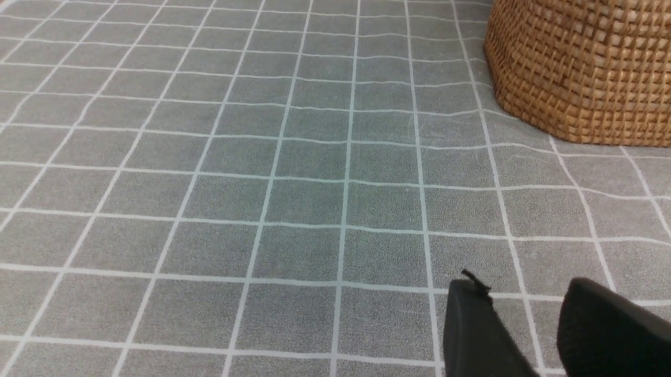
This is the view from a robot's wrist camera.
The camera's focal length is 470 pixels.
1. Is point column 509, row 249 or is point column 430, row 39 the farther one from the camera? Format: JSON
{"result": "point column 430, row 39"}
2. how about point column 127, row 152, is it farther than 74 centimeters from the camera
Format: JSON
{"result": false}
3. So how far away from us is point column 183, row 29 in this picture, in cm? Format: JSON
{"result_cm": 45.5}
